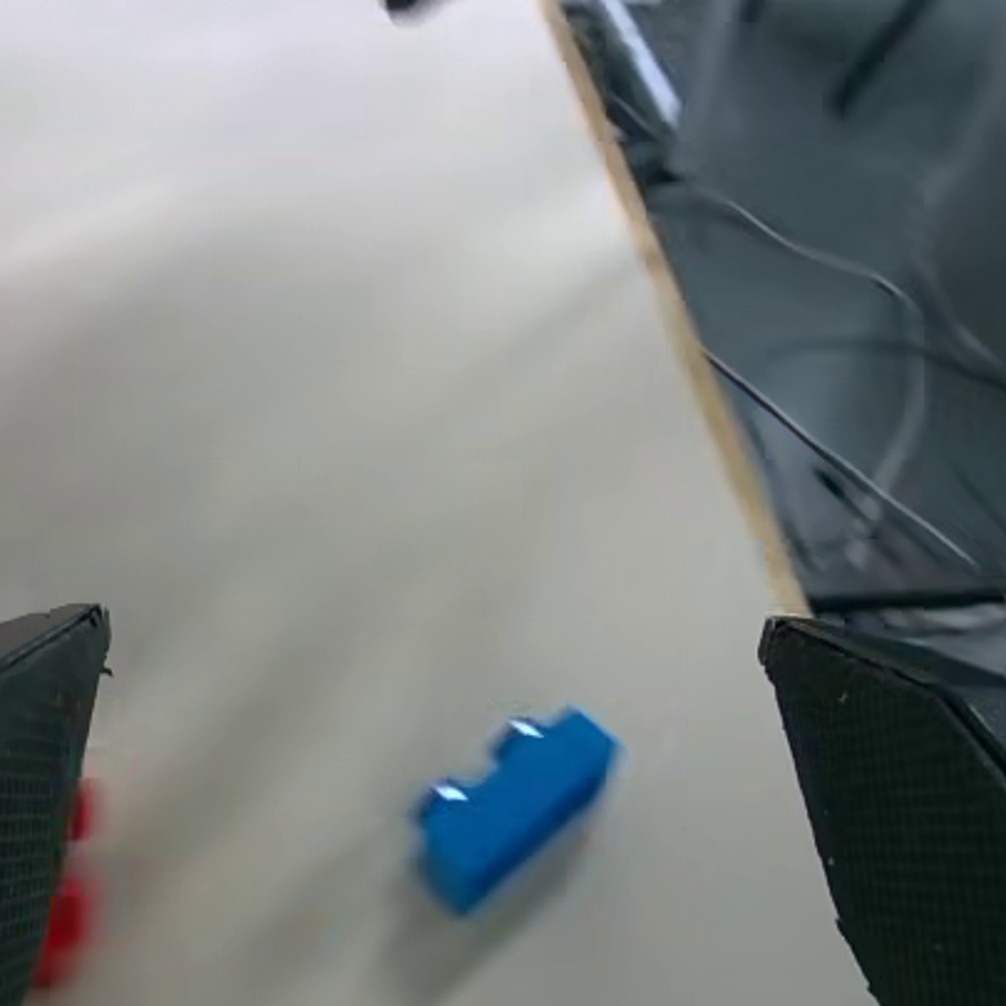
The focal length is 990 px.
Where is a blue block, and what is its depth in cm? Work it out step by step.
Pixel: (512, 806)
Opposite edges: (422, 879), (593, 720)
Apparent size = √((593 − 422)² + (879 − 720)²) = 233 px
Physical size ≈ 3.7 cm
Distance from the camera = focal length × physical size ÷ apparent size = 990 × 3.7 ÷ 233 = 15.7 cm
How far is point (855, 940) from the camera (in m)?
0.08
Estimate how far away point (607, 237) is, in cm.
25.6
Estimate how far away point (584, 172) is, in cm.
27.7
